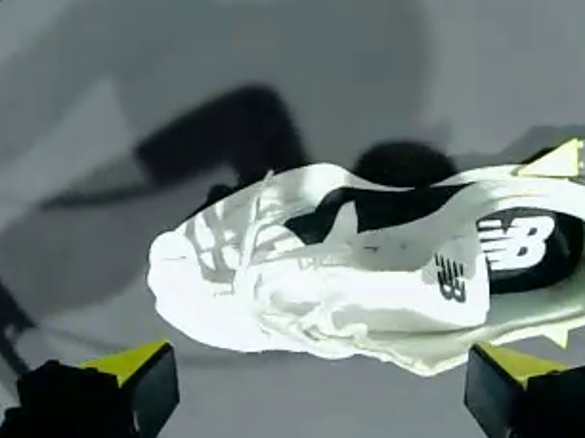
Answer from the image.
Input: Estimate the true distance between the shoe near (392, 272) and pixel (532, 226). (in cm) Digits only.
Output: 9.2
Input: Estimate the true distance between pixel (555, 108) and pixel (555, 100). (in cm) Digits only.
Output: 0.5
Input: Estimate the true distance between pixel (306, 64) and pixel (450, 391). (in cm) Digits only.
Output: 26.1
Input: Estimate the true distance between pixel (425, 163) and pixel (436, 306). (in cm) Digits only.
Output: 10.9
Input: Measured from the camera, is pixel (436, 306) farther than pixel (555, 100)? Reply YES or NO.
Output: NO
